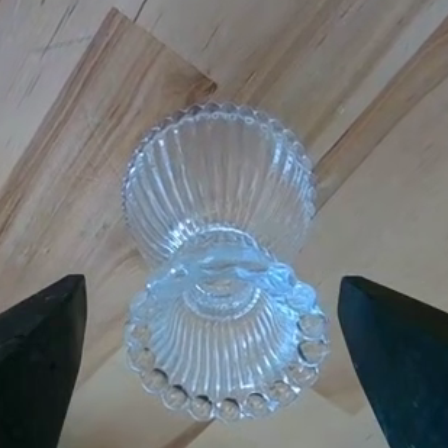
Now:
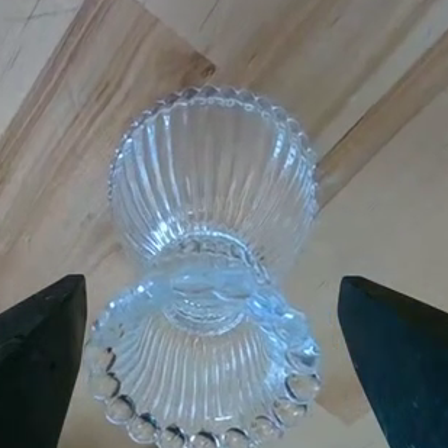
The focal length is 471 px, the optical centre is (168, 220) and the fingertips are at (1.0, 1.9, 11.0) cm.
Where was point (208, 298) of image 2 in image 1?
[227, 281]
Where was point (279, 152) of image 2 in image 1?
[278, 160]
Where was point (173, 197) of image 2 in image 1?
[187, 201]
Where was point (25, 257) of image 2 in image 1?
[43, 267]
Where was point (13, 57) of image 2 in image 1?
[32, 83]
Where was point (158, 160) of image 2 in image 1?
[171, 169]
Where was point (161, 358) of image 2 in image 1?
[188, 339]
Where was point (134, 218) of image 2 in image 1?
[151, 221]
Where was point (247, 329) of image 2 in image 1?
[259, 310]
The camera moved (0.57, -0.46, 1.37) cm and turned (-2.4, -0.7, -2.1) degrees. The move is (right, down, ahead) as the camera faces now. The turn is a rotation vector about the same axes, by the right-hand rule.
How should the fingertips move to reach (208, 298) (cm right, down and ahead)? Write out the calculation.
In image 1: (227, 281)
Lens distortion: small
With the camera's turn undone = (227, 281) rotated by (2.4, 0.7, 2.1) degrees = (231, 263)
Parallax in y = 263 − 298 = -35 px
Pixels from centre = 263 − 220 = 43 px
Depth = (focal length × move down − pixels from centre × move ahead) / parallax = (471 × (-0.46) − 43 × 1.37) / (-35) = (-216.66 − 58.91) / (-35) = -275.57 / (-35) = 7.9 cm
Right of the camera = (x − centre x) × depth / focal length = (208 − 168) × 7.9 / 471 = 0.7 cm
Down from the camera = (y − centre y) × depth / focal length = (298 − 220) × 7.9 / 471 = 1.3 cm
From the fingertips = (right, down, depth) − fingertips = (0.7, 1.3, 7.9) − (1.0, 1.9, 11.0) = (-0.3, -0.6, -3.1) cm
Would closing now pinch that exact spot? maybe
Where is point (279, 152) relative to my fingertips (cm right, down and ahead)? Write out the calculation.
In image 1: (278, 160)
Lens distortion: small
With the camera's turn undone = (278, 160) rotated by (2.4, 0.7, 2.1) degrees = (287, 144)
Parallax in x = 287 − 279 = 8 px, too small to triangulate
Depth ≈ 13.5 cm
Right of the camera = (x − centre x) × depth / focal length = (279 − 168) × 13.5 / 471 = 3.2 cm
Down from the camera = (y − centre y) × depth / focal length = (152 − 220) × 13.5 / 471 = -1.9 cm
From the fingertips = (right, down, depth) − fingertips = (3.2, -1.9, 13.5) − (1.0, 1.9, 11.0) = (2.2, -3.8, 2.5) cm
Would closing now pinch that exact spot? no
